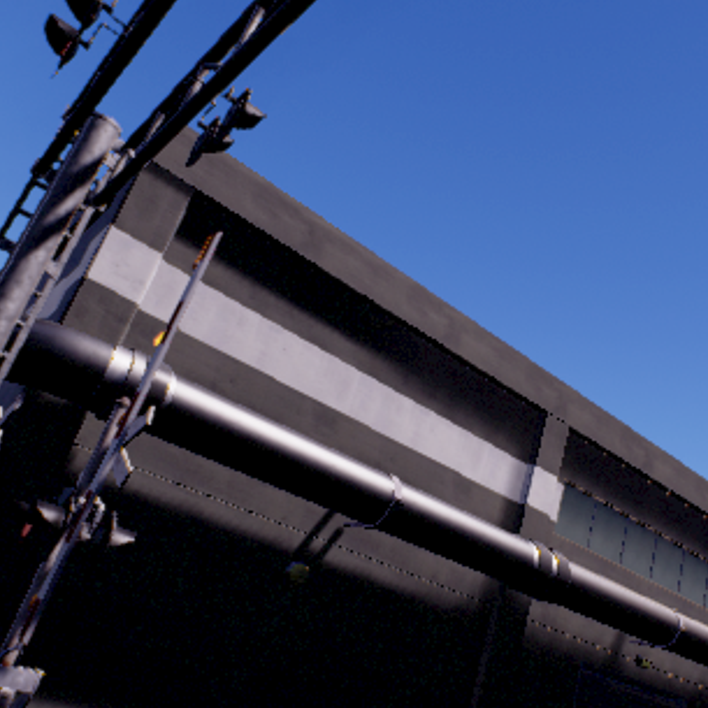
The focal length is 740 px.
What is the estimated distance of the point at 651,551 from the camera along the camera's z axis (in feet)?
68.2

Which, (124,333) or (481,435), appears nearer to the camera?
(124,333)

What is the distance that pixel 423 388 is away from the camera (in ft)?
55.1

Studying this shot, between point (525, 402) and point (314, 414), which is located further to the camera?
point (525, 402)

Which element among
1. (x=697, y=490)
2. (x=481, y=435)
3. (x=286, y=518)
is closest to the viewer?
(x=286, y=518)

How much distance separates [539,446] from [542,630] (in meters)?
4.54

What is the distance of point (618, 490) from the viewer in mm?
20132

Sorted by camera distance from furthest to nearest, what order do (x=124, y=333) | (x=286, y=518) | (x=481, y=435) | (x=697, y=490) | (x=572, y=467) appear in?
(x=697, y=490), (x=572, y=467), (x=481, y=435), (x=286, y=518), (x=124, y=333)

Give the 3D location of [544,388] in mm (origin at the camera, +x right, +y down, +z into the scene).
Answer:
(4972, 942, 18604)

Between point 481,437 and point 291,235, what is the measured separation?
21.6 ft

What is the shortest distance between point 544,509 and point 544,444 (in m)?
1.63

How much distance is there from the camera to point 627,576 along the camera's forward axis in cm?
1983

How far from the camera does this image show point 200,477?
13722mm

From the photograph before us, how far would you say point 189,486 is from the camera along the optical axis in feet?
44.6

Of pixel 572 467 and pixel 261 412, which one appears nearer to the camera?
pixel 261 412

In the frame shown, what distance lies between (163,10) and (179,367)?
7762mm

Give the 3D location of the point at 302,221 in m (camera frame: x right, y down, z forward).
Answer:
(-0.92, -2.62, 15.36)

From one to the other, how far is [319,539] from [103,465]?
6.50m

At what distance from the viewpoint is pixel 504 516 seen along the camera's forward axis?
57.8 ft

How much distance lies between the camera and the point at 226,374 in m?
14.3

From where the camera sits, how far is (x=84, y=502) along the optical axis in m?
9.08

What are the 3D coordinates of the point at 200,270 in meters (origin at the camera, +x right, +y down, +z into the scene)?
(-1.88, -1.04, 9.90)

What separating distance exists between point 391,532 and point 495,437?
179 inches
